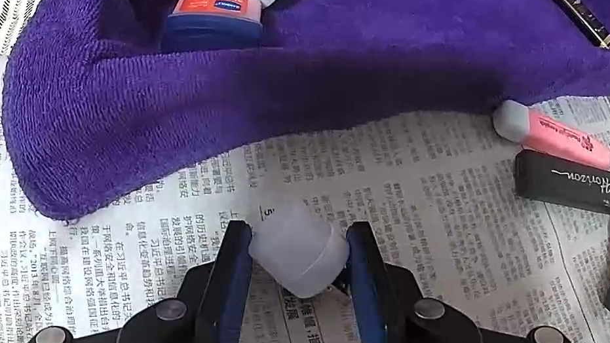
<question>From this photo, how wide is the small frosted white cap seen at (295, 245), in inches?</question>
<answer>1.1</answer>
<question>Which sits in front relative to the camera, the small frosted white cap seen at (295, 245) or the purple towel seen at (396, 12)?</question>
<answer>small frosted white cap</answer>
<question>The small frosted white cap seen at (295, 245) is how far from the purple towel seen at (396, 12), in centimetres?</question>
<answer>12.8</answer>
